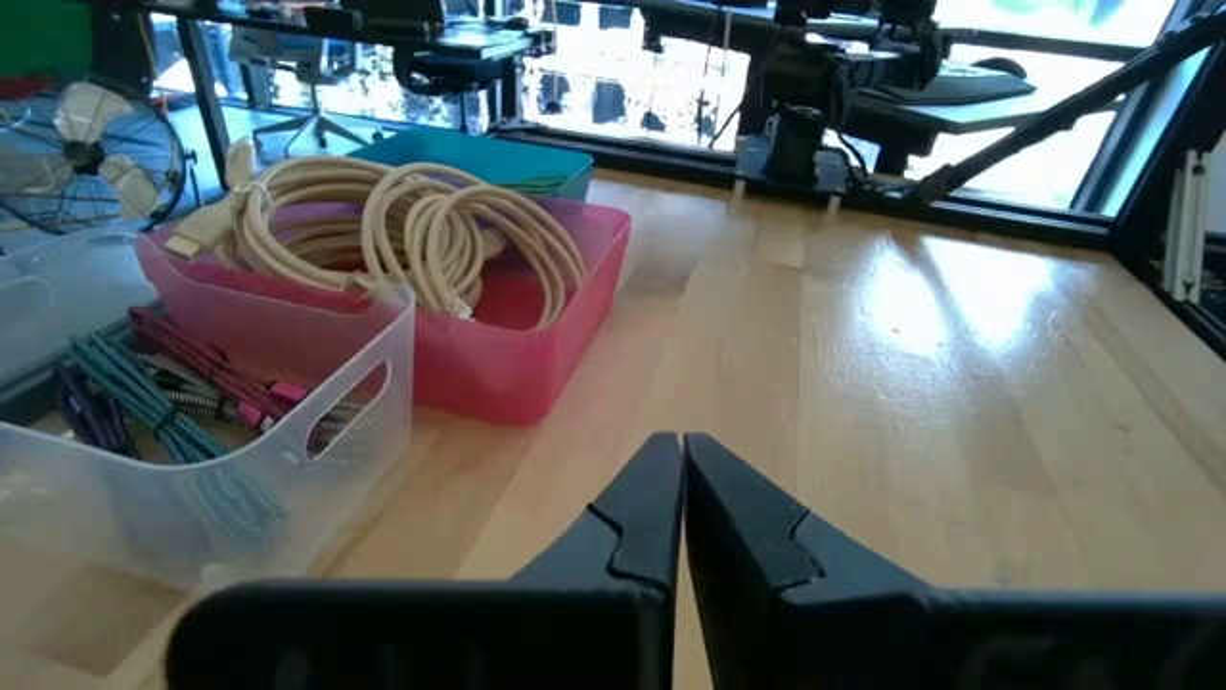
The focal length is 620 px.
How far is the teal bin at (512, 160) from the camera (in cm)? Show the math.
Real span ≈ 19.9 cm
Edges: (376, 142), (590, 178)
Span in pixels = √((590 - 376)² + (178 - 142)²) = 217 px
Depth = focal length × real span / span in pixels = 620 × 19.9 / 217 = 56.9 cm
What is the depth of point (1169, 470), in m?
0.360
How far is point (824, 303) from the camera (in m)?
0.503
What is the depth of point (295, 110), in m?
3.545
